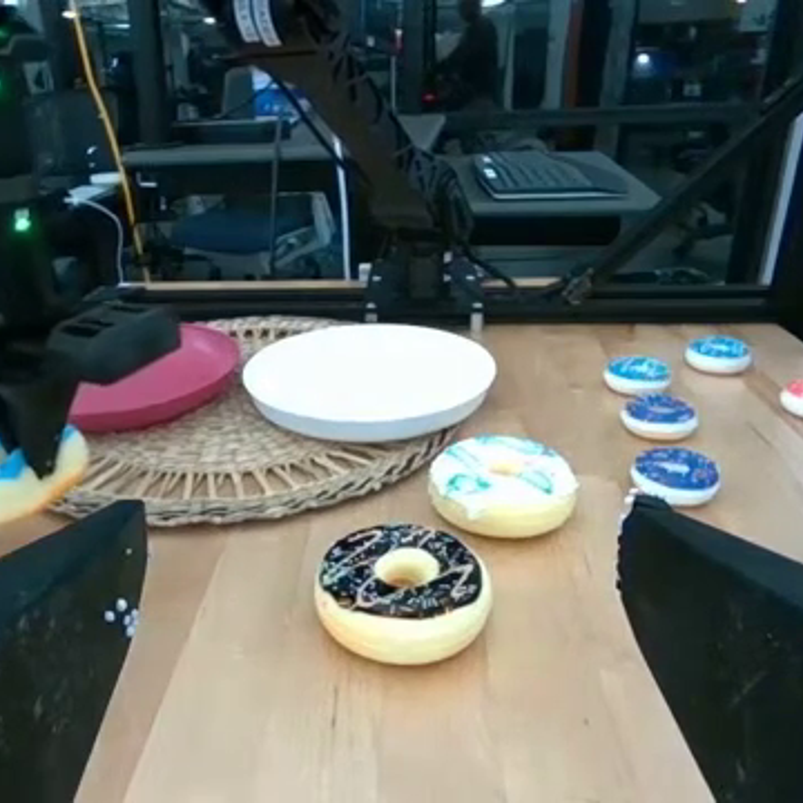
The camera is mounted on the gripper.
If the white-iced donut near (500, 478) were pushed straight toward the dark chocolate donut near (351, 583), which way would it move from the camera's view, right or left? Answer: Left.
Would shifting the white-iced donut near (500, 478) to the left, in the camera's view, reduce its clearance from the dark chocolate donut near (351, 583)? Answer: Yes.
